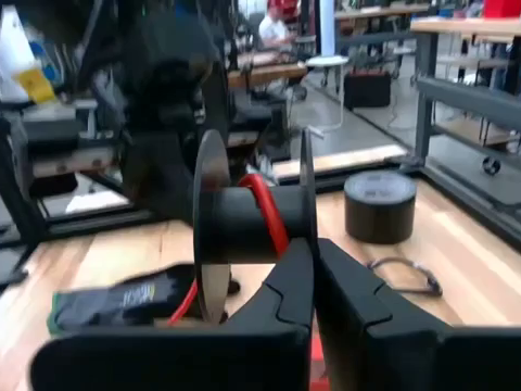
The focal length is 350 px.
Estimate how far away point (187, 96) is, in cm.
25.2
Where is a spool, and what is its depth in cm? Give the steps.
Position in the image: (380, 190)
Edges: (345, 207), (414, 207)
Size in pixels = 414 - 345 = 69 px
Actual size ≈ 9.8 cm
Depth = focal length * actual size / size in pixels = 350 * 9.8 / 69 = 49.7 cm
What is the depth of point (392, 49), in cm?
486.8
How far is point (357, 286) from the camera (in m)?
0.073
